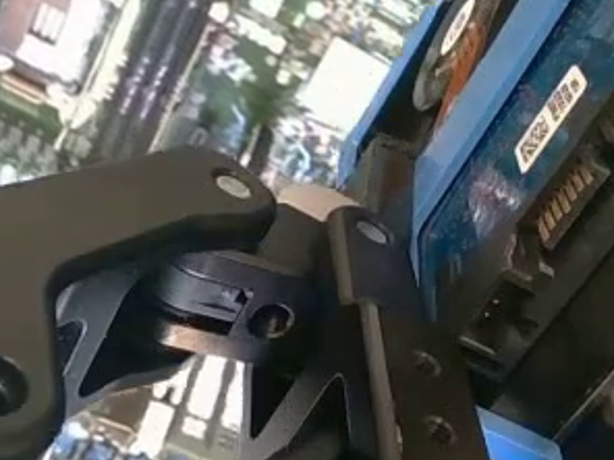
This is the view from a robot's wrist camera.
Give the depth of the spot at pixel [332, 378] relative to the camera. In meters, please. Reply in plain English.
The camera sees the spot at pixel [332, 378] at a depth of 0.094 m.
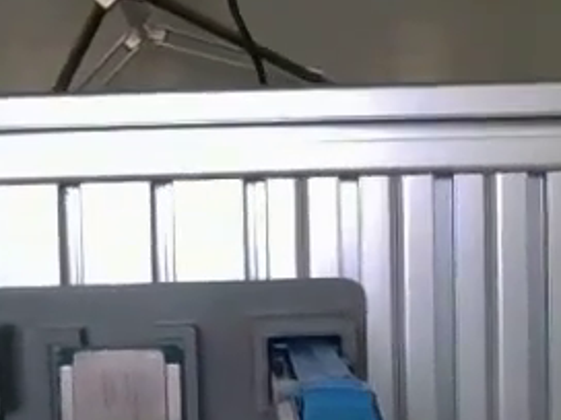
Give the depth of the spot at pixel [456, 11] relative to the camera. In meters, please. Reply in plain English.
The camera sees the spot at pixel [456, 11] at a depth of 1.201 m.
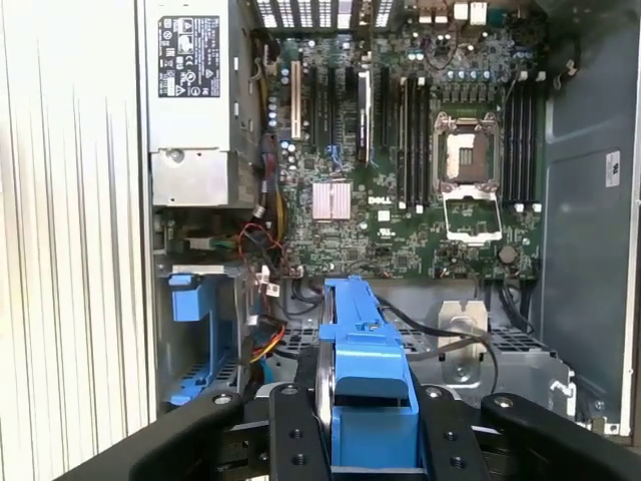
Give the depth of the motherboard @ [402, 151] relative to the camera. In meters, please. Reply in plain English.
The camera sees the motherboard @ [402, 151] at a depth of 0.462 m.
